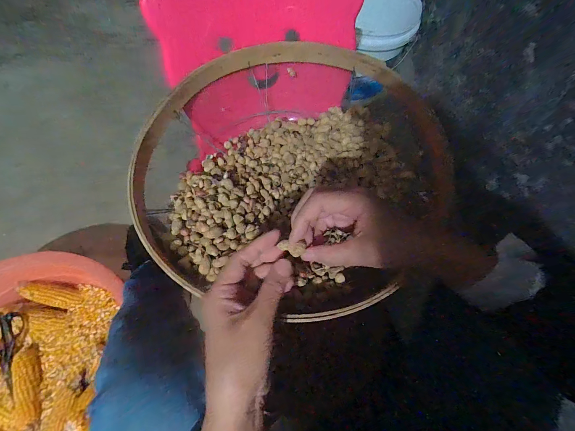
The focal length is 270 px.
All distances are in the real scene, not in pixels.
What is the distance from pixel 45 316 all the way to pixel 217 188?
520 millimetres

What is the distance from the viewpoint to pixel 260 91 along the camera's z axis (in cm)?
50.8

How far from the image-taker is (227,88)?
485 millimetres

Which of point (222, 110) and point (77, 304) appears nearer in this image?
point (222, 110)

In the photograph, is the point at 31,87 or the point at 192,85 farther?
the point at 31,87

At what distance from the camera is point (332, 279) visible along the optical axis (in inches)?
14.26

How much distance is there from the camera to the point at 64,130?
3.104 feet

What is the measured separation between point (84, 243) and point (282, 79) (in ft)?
2.339

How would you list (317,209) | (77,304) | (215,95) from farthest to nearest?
(77,304), (215,95), (317,209)

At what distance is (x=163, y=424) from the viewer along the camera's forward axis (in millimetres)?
234

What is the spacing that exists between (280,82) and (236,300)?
42.0 centimetres

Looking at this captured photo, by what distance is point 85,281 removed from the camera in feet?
2.082

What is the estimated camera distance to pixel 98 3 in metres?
0.942

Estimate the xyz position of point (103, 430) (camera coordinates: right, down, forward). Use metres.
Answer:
(-0.151, 0.177, 0.222)

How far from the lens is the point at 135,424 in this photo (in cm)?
22.5

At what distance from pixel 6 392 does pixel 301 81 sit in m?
0.854

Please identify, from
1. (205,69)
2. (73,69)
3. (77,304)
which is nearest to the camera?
(205,69)

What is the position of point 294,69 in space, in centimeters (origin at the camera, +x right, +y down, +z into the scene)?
(1.2, -26.3, 48.6)

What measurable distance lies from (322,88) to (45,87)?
990 mm

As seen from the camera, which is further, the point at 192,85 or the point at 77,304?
the point at 77,304

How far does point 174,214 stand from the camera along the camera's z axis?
39.2 centimetres

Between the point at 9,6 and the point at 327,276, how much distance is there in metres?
1.269

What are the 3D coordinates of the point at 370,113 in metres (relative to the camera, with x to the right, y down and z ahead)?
(0.142, -0.176, 0.466)
